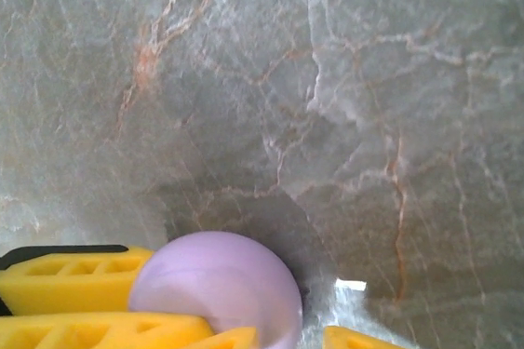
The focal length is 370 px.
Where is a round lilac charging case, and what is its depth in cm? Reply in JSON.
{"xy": [221, 277], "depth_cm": 9.3}
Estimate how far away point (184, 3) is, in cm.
9.7
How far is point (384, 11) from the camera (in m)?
0.07
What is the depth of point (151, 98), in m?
0.12
